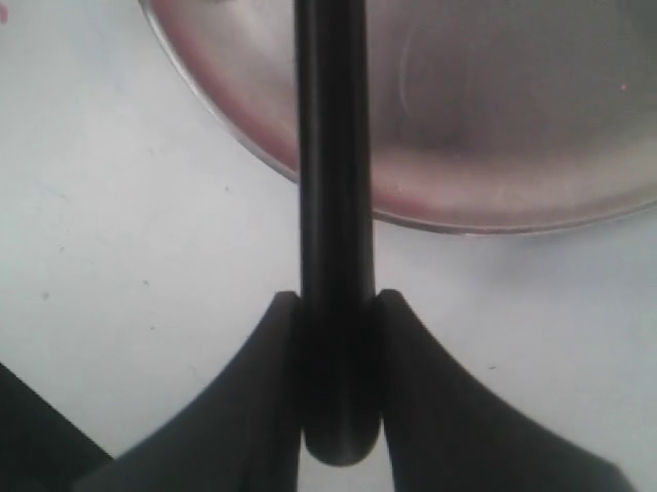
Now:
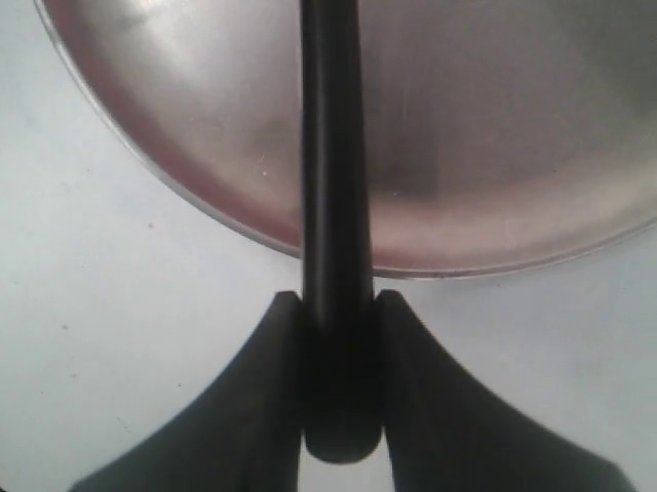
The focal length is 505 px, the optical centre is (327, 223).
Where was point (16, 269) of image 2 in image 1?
[102, 228]
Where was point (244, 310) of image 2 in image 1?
hidden
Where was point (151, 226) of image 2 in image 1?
[225, 188]
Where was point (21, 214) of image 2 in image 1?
[107, 178]
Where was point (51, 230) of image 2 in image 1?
[134, 192]
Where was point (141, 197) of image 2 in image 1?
[216, 162]
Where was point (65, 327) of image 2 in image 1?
[145, 282]
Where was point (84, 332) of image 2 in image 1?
[162, 287]
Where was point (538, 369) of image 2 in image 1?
[595, 326]
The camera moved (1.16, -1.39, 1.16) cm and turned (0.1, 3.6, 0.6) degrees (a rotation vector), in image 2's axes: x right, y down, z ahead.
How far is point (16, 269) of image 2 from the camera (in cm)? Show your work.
In image 1: (102, 228)
Lens distortion: small
With the camera's turn undone = (102, 228) rotated by (-0.1, -3.6, -0.6) degrees = (63, 232)
Parallax in x = 63 - 16 = 47 px
Pixels from centre = 63 - 327 = -264 px
Depth = (focal length · move right - pixels from centre · move ahead) / parallax = (505 · 1.16 - (-264) · 1.16) / 47 = (585.8 - (-306.24)) / 47 = 892.04 / 47 = 19.0 cm
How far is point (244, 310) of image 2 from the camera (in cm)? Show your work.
In image 1: hidden, so can't triangulate
Estimated depth ≈ 18.7 cm
